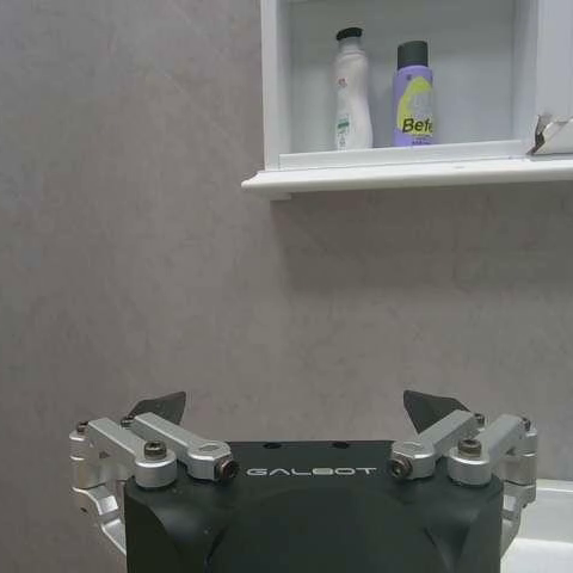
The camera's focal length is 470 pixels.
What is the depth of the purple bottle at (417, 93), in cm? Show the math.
True span ≈ 4.0 cm
Opposite edges: (394, 93), (431, 93)
Apparent span = 431 − 394 = 37 px
Distance from the camera = focal length × true span ÷ apparent span = 470 × 4.0 ÷ 37 = 50.8 cm
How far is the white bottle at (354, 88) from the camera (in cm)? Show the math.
True span ≈ 3.6 cm
Opposite edges: (336, 88), (367, 88)
Apparent span = 367 − 336 = 31 px
Distance from the camera = focal length × true span ÷ apparent span = 470 × 3.6 ÷ 31 = 54.6 cm
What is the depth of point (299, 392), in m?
0.646
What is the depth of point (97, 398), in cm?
72.7
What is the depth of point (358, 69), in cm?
54.5
